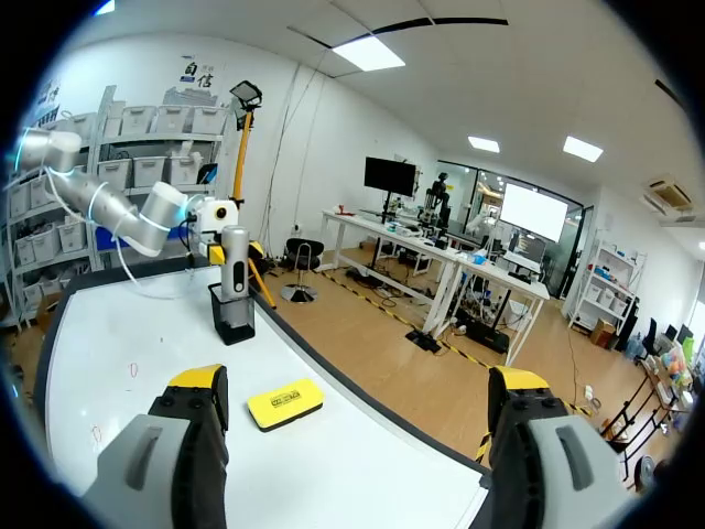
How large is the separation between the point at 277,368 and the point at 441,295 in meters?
1.718

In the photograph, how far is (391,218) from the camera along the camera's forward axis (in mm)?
3007

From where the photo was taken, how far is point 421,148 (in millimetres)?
4586

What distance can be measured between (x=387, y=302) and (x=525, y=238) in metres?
1.540

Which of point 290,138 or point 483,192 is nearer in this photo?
point 290,138

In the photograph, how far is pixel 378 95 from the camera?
2.888m

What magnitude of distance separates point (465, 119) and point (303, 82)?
2585mm

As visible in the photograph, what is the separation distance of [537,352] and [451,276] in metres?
1.425

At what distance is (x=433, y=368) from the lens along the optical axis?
154.0cm

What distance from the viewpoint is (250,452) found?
204 mm

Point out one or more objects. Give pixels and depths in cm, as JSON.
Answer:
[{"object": "probe", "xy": [234, 261], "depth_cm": 34.6}]

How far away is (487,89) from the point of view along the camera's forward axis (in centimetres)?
183.8

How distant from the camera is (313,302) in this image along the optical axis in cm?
214.3

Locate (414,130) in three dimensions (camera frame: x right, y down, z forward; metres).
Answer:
(1.200, -2.964, 4.204)

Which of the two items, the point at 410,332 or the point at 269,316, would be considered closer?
the point at 269,316

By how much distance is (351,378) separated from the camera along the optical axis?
1.355m

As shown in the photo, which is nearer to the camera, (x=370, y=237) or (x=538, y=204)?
(x=538, y=204)

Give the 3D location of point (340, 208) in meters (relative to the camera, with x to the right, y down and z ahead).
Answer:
(-0.201, -0.705, 2.614)
